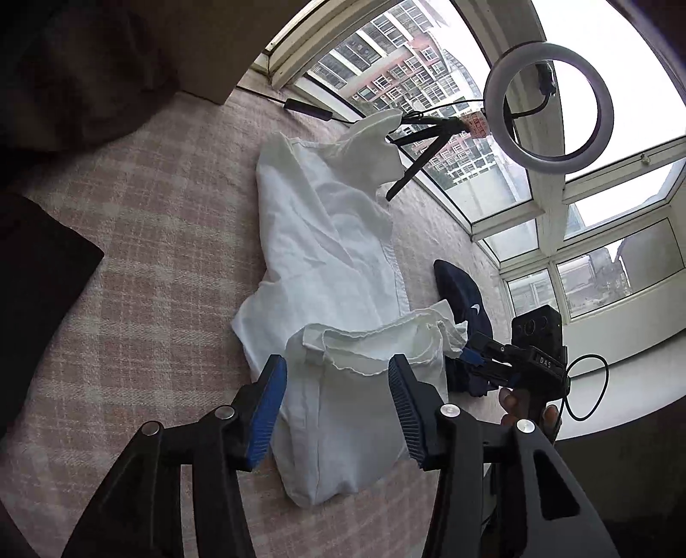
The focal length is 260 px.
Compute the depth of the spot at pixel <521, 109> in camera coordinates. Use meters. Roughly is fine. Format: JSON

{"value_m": 0.33}

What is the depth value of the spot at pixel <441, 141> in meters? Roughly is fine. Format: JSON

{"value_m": 0.37}

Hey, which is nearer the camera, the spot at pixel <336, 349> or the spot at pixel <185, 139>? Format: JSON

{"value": "spot at pixel <336, 349>"}

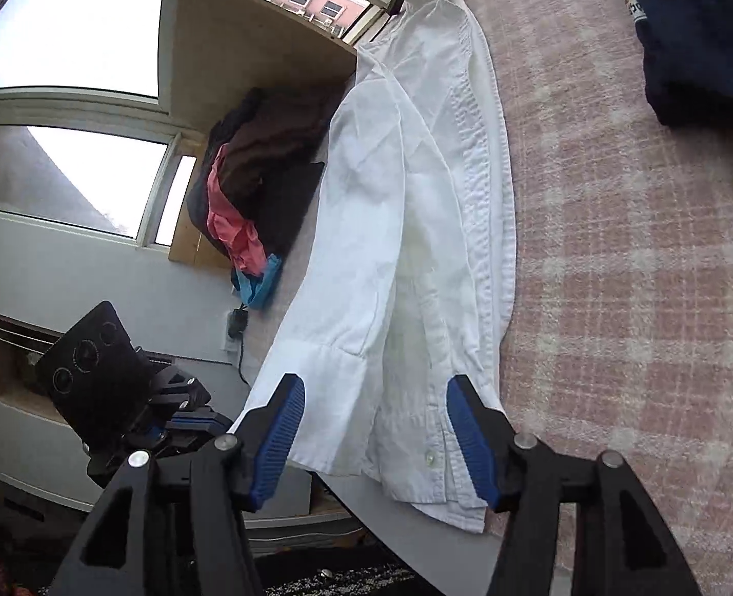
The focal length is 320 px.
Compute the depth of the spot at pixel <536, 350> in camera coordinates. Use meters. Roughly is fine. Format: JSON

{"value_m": 0.12}

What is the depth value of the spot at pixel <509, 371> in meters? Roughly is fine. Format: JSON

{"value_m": 0.13}

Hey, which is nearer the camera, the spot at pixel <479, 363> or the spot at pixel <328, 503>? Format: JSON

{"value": "spot at pixel <479, 363>"}

